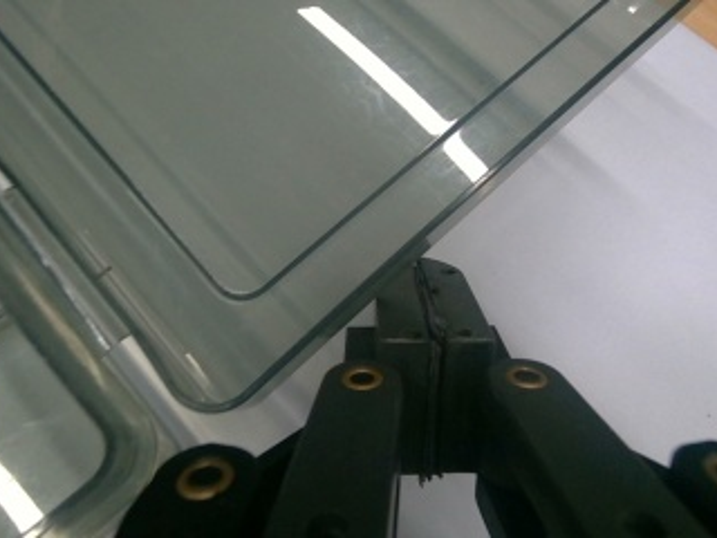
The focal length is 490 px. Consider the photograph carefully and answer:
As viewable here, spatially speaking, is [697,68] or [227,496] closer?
[227,496]

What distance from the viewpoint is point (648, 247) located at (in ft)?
0.414

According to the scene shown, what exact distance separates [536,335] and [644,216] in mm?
49

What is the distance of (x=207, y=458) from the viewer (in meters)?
0.060

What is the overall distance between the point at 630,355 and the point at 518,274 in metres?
0.032

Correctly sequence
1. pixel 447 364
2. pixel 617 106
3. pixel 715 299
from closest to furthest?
1. pixel 447 364
2. pixel 715 299
3. pixel 617 106

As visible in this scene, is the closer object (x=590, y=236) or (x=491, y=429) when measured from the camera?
(x=491, y=429)

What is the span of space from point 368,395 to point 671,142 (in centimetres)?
13.0

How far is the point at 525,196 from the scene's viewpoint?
0.129 metres

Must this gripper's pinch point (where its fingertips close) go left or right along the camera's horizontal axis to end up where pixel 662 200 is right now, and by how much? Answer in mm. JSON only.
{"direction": "right", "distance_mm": 73}

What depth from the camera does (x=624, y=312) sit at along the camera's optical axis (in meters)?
0.118

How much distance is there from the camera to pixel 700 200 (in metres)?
0.134

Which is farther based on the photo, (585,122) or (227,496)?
(585,122)

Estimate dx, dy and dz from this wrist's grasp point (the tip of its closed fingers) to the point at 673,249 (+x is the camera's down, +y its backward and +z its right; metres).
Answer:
(-0.014, -0.015, 0.072)

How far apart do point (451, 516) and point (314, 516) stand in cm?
4.1

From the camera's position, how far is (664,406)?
0.359ft

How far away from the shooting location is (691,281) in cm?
12.3

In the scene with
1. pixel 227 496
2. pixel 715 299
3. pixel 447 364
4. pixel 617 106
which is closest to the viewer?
pixel 227 496

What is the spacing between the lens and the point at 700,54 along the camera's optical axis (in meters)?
0.158

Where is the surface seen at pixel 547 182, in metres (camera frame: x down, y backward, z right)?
(-0.023, -0.131, 0.052)

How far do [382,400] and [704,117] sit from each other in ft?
0.480

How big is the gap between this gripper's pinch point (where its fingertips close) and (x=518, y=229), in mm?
37

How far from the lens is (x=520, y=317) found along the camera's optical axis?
0.376ft

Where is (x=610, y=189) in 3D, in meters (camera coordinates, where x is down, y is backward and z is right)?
(-0.022, -0.132, 0.070)

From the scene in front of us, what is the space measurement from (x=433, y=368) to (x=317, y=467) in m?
0.028

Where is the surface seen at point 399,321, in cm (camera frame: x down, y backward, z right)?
(0.9, -8.1, 0.7)

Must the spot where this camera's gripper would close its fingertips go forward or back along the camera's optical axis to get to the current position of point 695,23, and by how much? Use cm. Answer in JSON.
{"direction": "forward", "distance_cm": 8.3}
